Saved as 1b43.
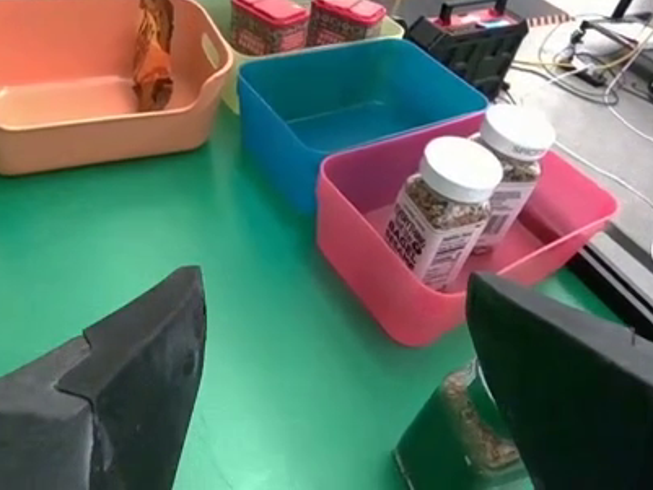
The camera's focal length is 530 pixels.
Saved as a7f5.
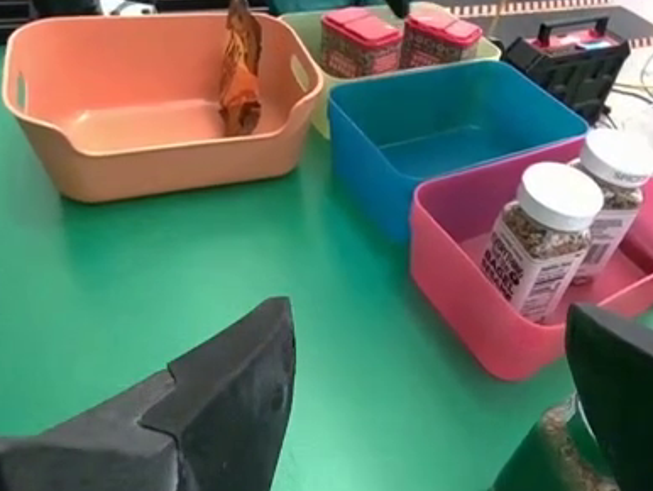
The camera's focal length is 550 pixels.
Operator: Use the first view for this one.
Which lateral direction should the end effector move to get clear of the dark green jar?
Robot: left
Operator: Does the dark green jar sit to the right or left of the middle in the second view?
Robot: right
